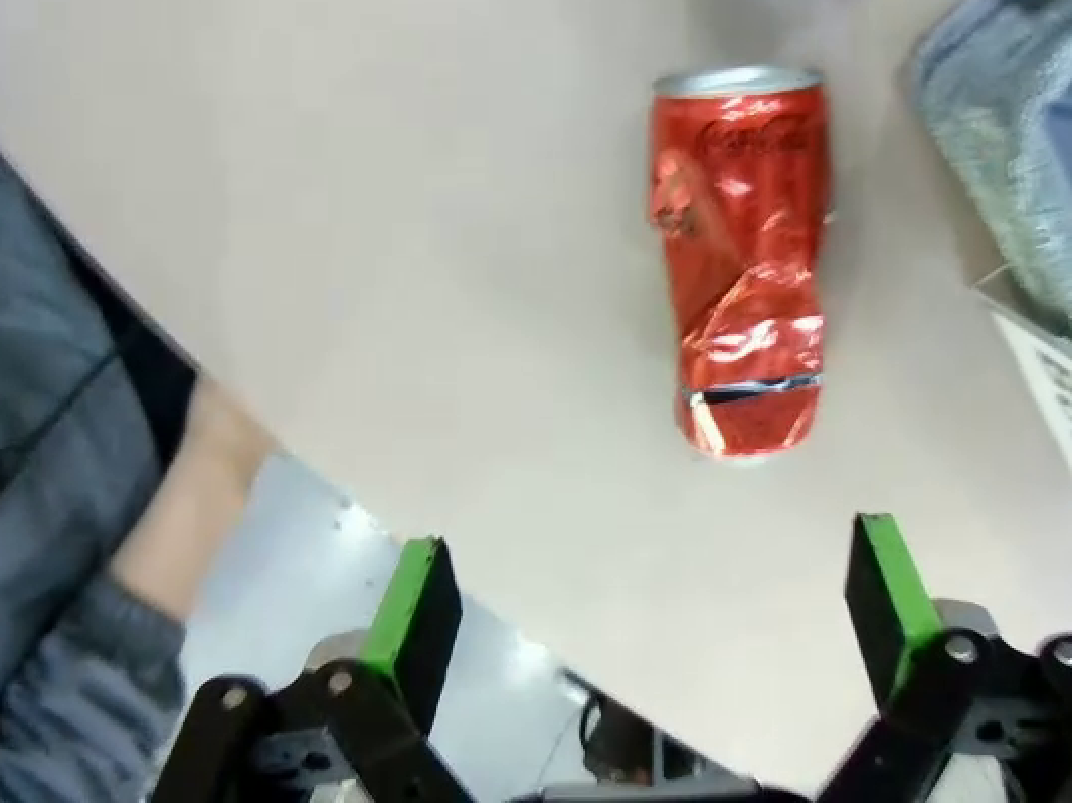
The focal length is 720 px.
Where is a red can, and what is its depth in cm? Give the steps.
Position in the image: (743, 256)
Edges: (664, 262), (817, 262)
Span in pixels = 817 - 664 = 153 px
Actual span: about 4.6 cm
Distance = focal length * actual span / span in pixels = 720 * 4.6 / 153 = 21.6 cm
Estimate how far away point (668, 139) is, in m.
0.19
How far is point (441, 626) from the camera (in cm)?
12.8
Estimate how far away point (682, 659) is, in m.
0.38
